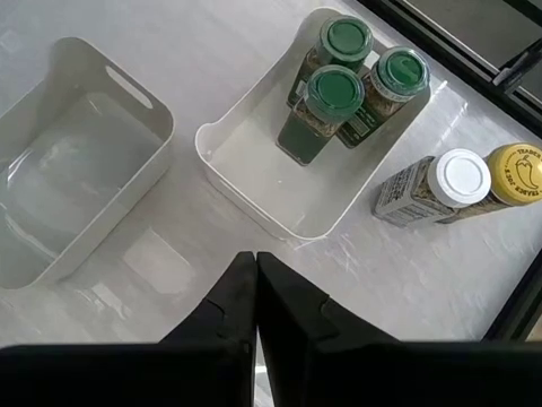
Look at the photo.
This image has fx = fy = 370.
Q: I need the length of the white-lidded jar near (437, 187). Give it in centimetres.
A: roughly 10.6 cm
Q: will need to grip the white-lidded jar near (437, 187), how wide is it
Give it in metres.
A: roughly 0.051 m
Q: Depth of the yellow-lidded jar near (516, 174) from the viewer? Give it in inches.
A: roughly 11.1 in
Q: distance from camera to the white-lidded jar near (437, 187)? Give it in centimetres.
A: roughly 28.2 cm
